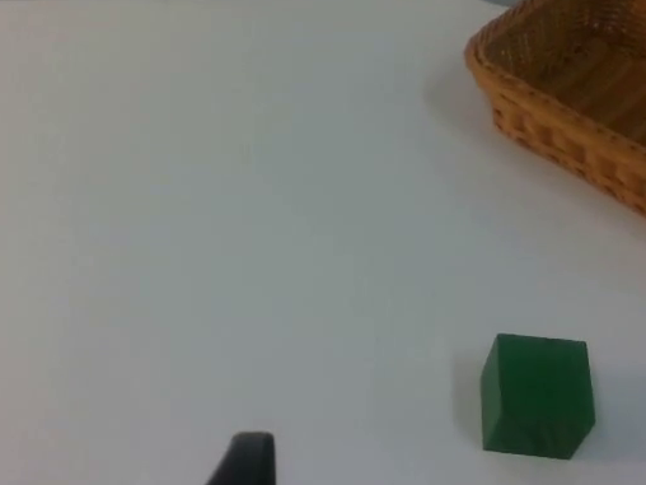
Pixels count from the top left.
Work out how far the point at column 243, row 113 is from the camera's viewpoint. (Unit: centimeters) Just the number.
62.2

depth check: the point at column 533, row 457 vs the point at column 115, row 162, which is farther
point at column 115, row 162

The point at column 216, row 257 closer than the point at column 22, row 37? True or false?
true

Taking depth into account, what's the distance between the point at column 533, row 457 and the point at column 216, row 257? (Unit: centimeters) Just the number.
23.6

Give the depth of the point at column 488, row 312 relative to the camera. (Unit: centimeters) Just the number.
50.5

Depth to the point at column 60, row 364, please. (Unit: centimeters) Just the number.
47.1

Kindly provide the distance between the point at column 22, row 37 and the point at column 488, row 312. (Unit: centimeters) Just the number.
46.2

